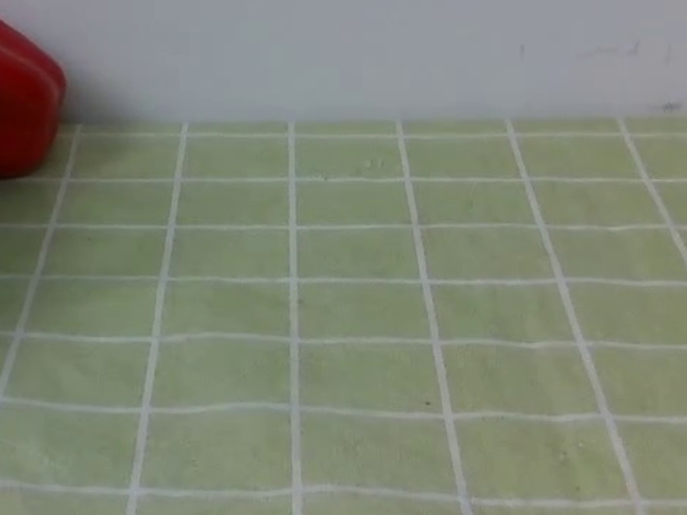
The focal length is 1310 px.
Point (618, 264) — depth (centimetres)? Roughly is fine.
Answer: 50 centimetres.
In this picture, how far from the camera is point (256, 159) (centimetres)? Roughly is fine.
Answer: 57 centimetres.
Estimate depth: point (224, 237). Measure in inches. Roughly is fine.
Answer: 20 inches.
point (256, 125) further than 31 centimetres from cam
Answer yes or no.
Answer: Yes.
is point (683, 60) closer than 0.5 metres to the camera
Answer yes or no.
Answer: No.
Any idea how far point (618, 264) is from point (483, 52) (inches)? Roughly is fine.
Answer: 5 inches.
